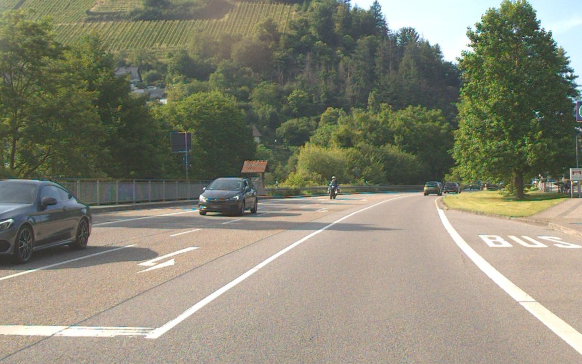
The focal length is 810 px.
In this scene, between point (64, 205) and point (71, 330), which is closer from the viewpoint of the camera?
point (71, 330)

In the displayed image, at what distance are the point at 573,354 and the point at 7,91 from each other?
40630mm

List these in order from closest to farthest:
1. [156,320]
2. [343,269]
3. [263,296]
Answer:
[156,320], [263,296], [343,269]

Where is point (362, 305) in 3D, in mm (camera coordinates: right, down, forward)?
(891, 1467, 10060)

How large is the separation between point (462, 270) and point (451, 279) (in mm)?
1227

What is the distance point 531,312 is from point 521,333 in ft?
4.70

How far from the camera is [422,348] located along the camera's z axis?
7.43m

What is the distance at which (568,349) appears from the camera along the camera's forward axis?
7272 millimetres

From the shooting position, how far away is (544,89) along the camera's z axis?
60.8 metres

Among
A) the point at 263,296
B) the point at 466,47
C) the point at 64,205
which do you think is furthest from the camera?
the point at 466,47

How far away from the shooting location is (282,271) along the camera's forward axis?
13.8m

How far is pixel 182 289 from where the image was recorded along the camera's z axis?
1156 centimetres

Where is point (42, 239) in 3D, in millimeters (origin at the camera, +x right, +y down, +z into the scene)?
(-4427, 974, 15056)

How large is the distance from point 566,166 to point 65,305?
56570mm

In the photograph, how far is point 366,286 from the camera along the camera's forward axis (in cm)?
1198

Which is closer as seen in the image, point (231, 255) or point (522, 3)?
point (231, 255)

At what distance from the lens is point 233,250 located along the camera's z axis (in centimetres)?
1765

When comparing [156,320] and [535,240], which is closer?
[156,320]

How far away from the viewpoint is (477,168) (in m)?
59.9

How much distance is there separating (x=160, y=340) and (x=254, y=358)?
130 cm

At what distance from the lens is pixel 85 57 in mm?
58256

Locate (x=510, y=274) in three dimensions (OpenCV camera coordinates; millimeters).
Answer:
(3689, 1484, 13416)

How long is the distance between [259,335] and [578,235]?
1646 cm
